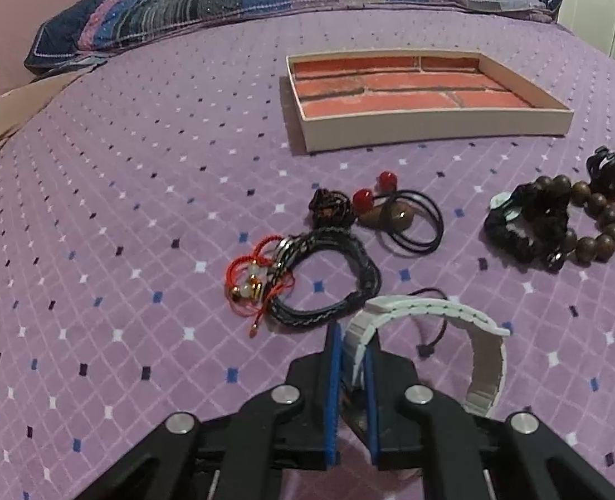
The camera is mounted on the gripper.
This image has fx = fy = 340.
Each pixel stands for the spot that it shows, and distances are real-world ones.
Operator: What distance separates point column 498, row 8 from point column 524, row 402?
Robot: 143.5 cm
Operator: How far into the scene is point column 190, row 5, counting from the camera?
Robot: 94.1 cm
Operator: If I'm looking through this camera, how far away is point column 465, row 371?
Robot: 16.0 cm
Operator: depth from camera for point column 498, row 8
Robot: 93.6 cm
